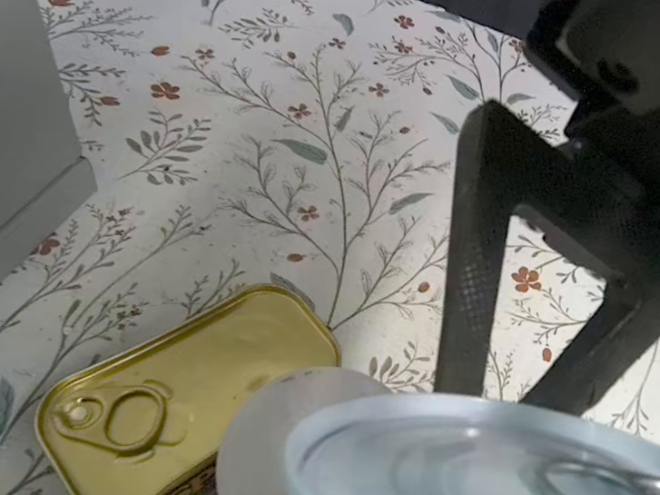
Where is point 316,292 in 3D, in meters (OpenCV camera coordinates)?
(-0.004, 0.023, 0.340)

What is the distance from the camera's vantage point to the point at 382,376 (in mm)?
307

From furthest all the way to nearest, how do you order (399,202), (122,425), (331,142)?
(331,142) → (399,202) → (122,425)

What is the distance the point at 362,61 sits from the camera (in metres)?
0.479

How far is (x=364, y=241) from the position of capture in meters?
0.365

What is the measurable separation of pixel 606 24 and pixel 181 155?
330mm

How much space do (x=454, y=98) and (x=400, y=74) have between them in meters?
0.043

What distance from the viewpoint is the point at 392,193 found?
0.391 m

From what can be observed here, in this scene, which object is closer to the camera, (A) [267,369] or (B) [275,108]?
(A) [267,369]

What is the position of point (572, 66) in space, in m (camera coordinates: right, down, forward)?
(0.051, -0.036, 0.126)

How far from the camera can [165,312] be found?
0.328m

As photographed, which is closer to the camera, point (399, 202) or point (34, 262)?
point (34, 262)

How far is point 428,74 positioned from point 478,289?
37.9 centimetres

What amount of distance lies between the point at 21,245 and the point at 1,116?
2.38 inches

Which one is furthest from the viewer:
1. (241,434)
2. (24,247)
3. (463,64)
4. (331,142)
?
(463,64)

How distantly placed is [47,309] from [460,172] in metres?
0.251

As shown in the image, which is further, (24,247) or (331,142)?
(331,142)

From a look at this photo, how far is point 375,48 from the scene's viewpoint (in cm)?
49.3

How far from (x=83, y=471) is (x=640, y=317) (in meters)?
0.187

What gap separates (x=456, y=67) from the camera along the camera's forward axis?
1.601 feet

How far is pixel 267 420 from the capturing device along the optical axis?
0.688 ft

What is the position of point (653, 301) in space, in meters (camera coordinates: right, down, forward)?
(0.075, 0.011, 0.129)

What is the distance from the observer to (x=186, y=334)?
0.262 m
